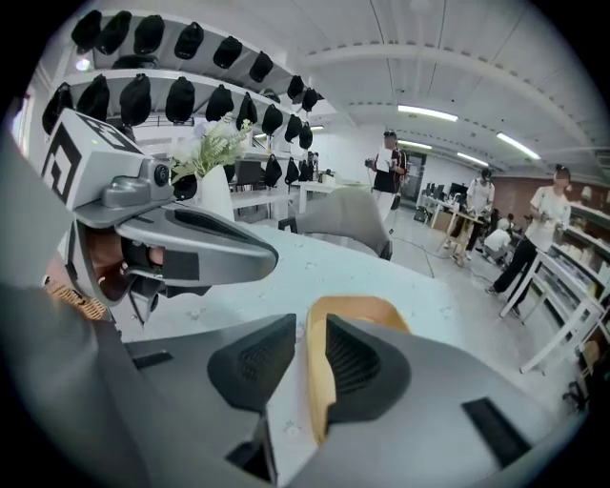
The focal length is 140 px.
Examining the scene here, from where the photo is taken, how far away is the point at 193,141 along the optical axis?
0.676ft

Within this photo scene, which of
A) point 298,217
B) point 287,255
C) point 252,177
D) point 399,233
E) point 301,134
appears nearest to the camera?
point 287,255

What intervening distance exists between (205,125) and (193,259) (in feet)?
1.027

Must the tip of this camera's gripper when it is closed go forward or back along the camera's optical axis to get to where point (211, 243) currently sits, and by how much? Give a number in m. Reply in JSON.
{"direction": "back", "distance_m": 0.033}

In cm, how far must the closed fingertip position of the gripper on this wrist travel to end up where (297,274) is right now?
18.1

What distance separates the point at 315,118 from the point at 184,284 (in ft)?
18.329

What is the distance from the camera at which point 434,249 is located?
2.048 meters

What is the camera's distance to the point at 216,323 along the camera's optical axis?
0.175 meters

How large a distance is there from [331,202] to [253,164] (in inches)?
59.39

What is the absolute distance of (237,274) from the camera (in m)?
0.082

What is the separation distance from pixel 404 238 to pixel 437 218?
1.889 metres

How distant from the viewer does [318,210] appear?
78.0cm

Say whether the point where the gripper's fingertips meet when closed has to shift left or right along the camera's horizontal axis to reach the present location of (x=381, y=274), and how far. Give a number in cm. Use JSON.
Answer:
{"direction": "right", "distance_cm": 17.2}

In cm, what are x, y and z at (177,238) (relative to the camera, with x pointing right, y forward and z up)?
(-7.7, 6.8, 0.3)

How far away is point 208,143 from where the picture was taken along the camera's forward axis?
0.706 feet

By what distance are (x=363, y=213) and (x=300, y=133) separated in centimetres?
111.5

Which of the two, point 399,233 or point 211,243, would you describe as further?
point 399,233

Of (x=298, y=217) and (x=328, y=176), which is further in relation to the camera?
(x=328, y=176)

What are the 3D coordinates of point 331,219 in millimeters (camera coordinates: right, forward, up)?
(129, 786, 137)

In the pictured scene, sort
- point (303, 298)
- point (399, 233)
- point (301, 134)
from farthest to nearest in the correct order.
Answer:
1. point (399, 233)
2. point (301, 134)
3. point (303, 298)

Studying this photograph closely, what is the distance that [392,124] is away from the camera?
10.800 ft

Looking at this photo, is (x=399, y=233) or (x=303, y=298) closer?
(x=303, y=298)

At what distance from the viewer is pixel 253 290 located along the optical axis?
241 millimetres

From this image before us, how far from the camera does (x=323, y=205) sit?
0.772 metres

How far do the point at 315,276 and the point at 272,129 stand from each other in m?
1.194

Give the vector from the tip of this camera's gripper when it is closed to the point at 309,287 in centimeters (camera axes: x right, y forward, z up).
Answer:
(0.9, 15.2, -2.6)

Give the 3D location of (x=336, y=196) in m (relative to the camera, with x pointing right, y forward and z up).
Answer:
(0.158, 0.755, 0.260)
